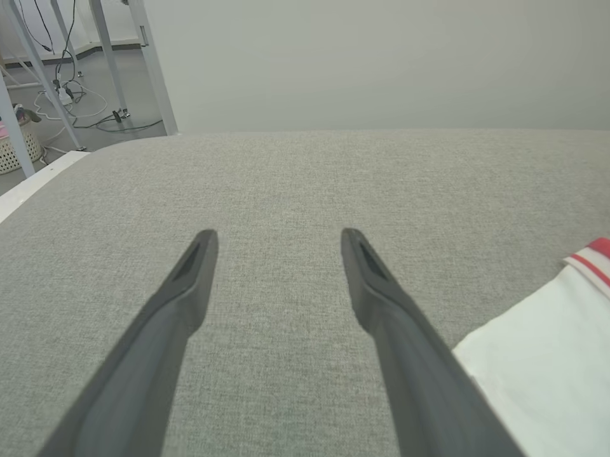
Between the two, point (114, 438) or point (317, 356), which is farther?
point (317, 356)

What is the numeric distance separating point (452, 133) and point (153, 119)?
4.628ft

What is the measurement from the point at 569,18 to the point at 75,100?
6.929ft

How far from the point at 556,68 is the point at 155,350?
2.382 feet

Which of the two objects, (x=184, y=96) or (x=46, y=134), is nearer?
(x=184, y=96)

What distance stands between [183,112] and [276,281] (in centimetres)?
56.9

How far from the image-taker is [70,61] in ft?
7.298

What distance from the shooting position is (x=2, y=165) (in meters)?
0.981

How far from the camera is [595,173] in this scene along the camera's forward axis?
0.976ft

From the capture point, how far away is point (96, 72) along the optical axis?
81.21 inches

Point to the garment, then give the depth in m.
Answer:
(579,355), 0.171 m

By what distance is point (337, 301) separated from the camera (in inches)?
7.62

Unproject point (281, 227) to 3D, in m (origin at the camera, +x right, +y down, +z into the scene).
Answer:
(-0.018, -0.001, 0.240)

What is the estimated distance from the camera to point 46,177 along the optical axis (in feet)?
2.202

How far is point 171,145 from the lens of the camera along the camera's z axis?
1.233 ft

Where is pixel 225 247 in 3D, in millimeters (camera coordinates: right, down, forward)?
(-59, 14, 225)

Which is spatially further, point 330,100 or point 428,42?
point 330,100

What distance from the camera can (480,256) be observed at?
21.9 centimetres
